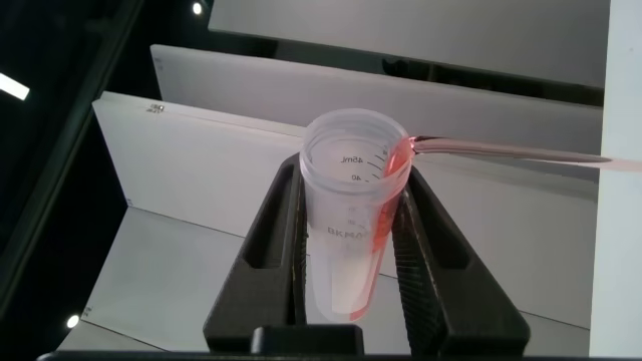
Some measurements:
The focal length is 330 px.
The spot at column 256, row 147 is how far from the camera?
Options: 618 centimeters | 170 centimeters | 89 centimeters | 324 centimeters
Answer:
89 centimeters
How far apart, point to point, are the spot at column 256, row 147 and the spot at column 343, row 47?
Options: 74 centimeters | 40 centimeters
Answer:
74 centimeters
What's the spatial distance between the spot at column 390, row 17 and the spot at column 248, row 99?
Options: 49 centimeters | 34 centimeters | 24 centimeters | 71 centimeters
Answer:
71 centimeters
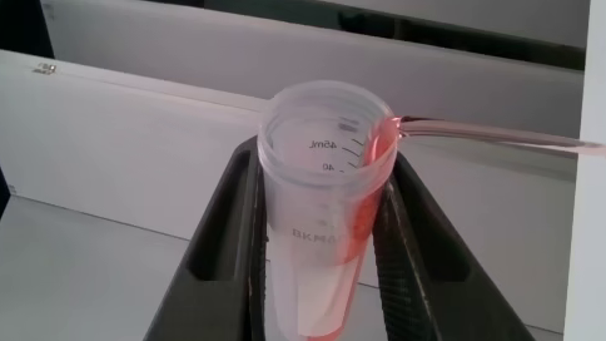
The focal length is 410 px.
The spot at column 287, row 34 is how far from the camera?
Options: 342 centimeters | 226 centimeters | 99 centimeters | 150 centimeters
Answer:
99 centimeters
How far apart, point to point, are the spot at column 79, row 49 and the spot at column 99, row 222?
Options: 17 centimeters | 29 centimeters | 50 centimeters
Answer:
50 centimeters
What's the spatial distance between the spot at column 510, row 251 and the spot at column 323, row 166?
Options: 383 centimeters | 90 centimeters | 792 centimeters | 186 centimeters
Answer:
90 centimeters
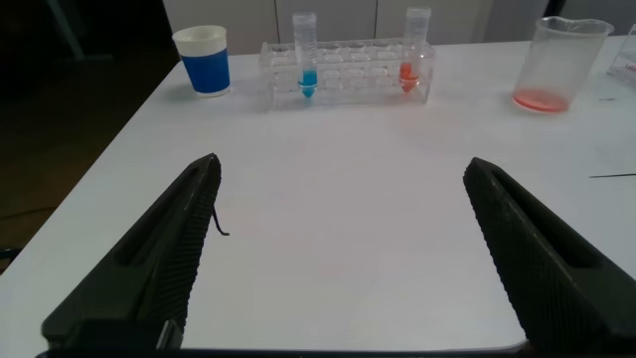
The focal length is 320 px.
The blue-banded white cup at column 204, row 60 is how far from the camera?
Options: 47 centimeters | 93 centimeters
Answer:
47 centimeters
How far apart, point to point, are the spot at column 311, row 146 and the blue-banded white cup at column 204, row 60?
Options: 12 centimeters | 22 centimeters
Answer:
22 centimeters
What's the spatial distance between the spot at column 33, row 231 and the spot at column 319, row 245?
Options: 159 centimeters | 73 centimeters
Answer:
159 centimeters
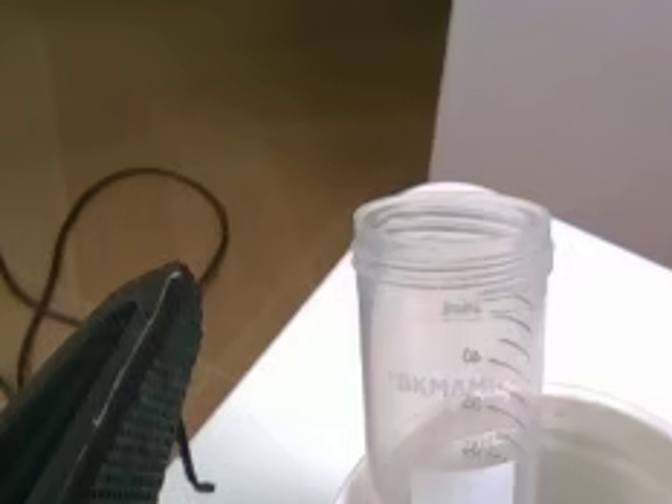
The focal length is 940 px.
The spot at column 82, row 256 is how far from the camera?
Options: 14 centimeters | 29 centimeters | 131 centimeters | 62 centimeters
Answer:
131 centimeters
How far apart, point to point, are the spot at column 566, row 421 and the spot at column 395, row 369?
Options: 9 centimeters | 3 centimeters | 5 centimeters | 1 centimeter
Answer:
5 centimeters
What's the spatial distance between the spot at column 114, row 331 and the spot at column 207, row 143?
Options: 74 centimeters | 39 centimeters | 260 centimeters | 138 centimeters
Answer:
138 centimeters
